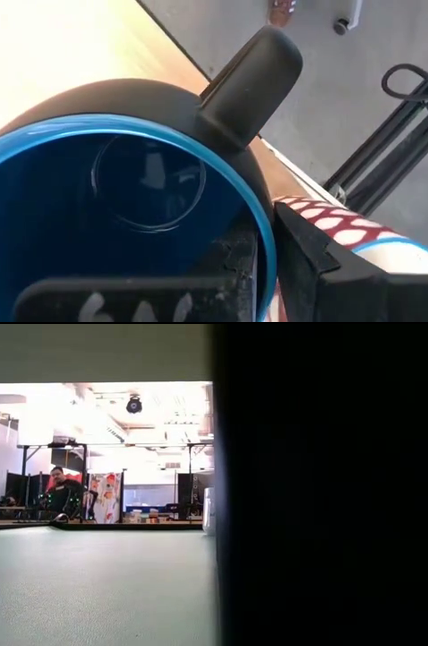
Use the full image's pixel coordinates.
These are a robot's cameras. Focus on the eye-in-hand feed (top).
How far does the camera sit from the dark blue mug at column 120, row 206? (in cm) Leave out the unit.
15
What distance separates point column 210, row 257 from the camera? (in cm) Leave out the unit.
6
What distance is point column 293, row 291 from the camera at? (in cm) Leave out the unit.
7
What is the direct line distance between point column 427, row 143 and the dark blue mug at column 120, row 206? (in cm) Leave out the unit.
43
